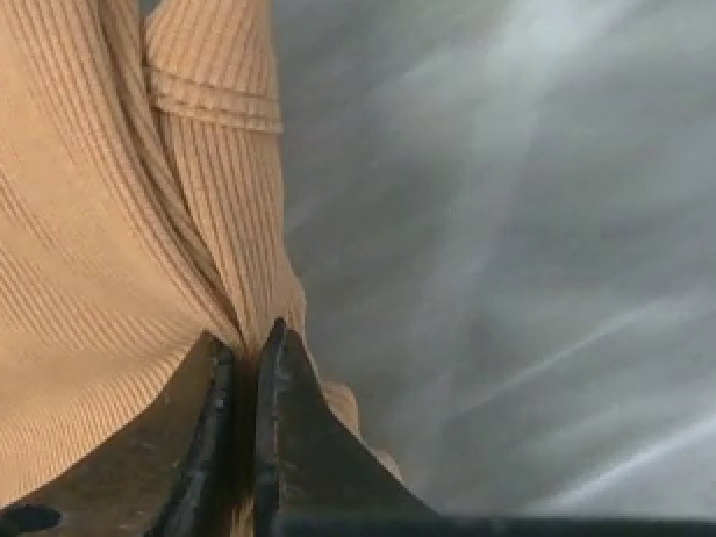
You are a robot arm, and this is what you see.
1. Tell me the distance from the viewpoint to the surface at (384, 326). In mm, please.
Roughly 195 millimetres.
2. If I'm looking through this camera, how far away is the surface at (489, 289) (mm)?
Depth: 191 millimetres.
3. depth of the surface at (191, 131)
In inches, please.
5.1 inches from the camera.
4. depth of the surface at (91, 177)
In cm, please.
About 13.3 centimetres from the camera.
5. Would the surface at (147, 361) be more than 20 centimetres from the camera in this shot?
no
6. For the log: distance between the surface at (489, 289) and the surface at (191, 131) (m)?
The distance is about 0.083 metres.
